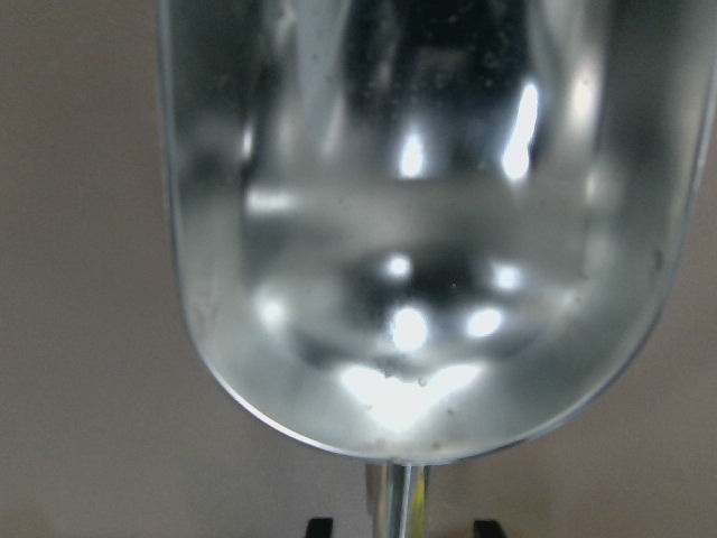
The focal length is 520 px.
Operator: I need to know: is pixel [93, 463] nearer the camera than pixel [641, 155] is?
A. No
B. Yes
Robot: A
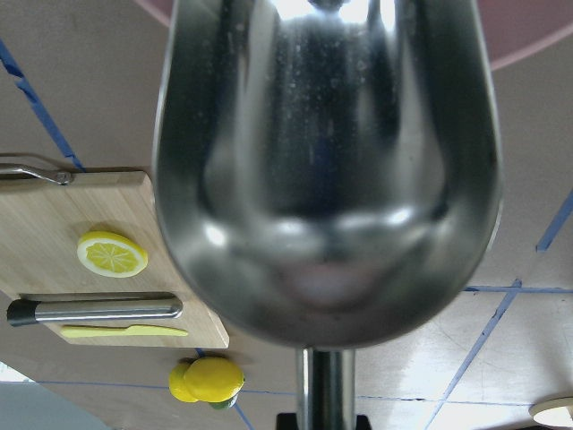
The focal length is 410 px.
Operator: I need to know: is pixel [65, 310] nearer the camera than pixel [442, 109] is?
A. Yes
B. No
Robot: B
